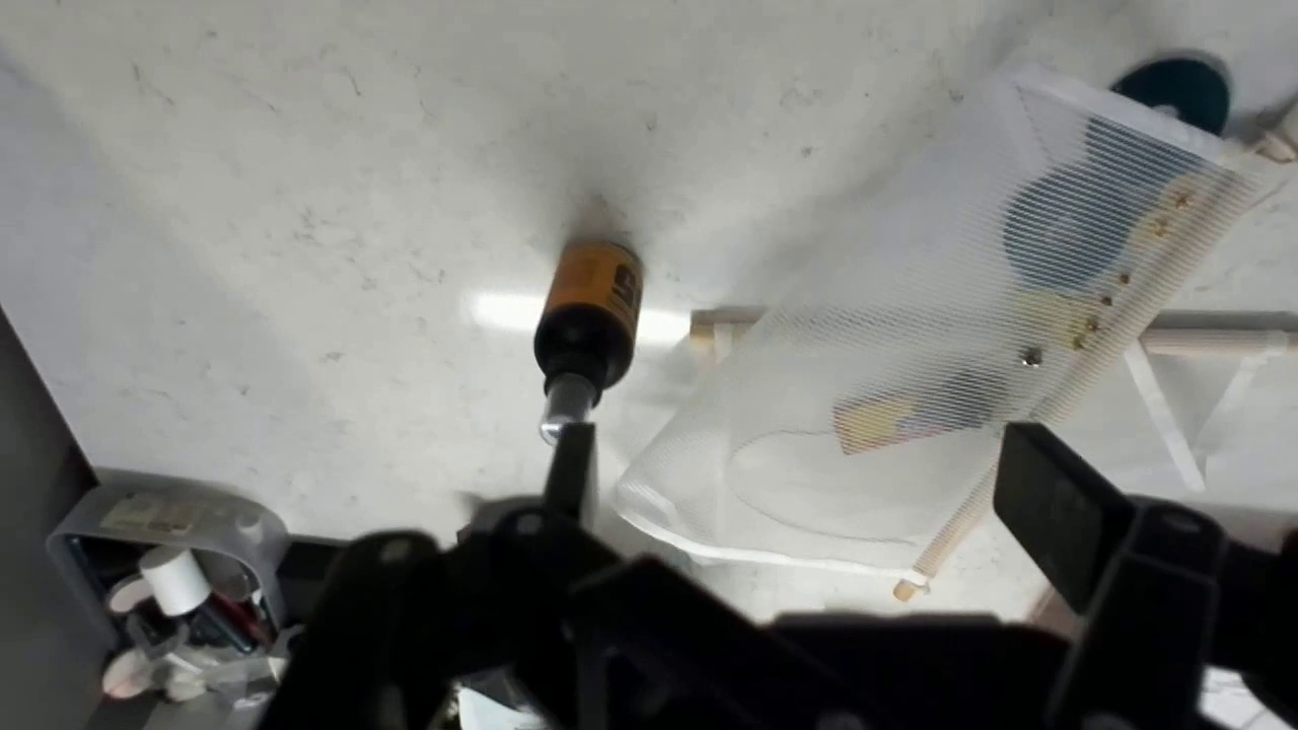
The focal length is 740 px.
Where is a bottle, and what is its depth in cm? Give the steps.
Location: (583, 343)
Edges: (535, 336), (633, 350)
Span in the image = sqrt((633 - 535)^2 + (350 - 336)^2) = 99 px
True span: about 4.7 cm
Distance = focal length * true span / span in the image = 740 * 4.7 / 99 = 35.1 cm
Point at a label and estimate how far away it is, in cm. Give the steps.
Location: (596, 275)
Edges: (555, 272), (640, 296)
Span in the image = sqrt((640 - 555)^2 + (296 - 272)^2) = 88 px
True span: about 4.5 cm
Distance = focal length * true span / span in the image = 740 * 4.5 / 88 = 37.8 cm
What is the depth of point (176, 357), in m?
0.478
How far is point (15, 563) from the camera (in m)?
0.521
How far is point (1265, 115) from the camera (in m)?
0.336
